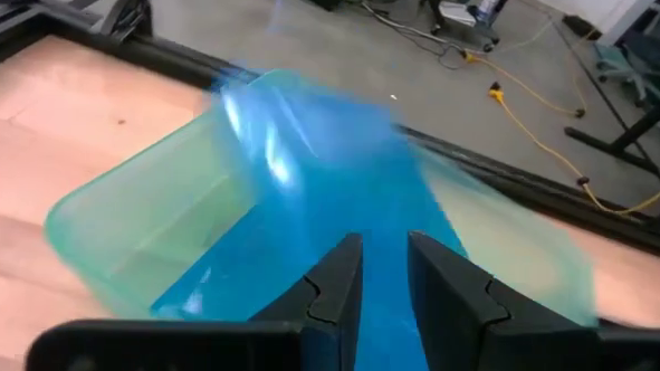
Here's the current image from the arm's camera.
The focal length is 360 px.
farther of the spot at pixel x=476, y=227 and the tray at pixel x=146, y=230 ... The spot at pixel x=476, y=227.
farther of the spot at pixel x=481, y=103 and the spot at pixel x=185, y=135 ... The spot at pixel x=481, y=103.
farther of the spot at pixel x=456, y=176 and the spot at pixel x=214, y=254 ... The spot at pixel x=456, y=176.
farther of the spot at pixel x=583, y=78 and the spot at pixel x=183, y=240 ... The spot at pixel x=583, y=78.
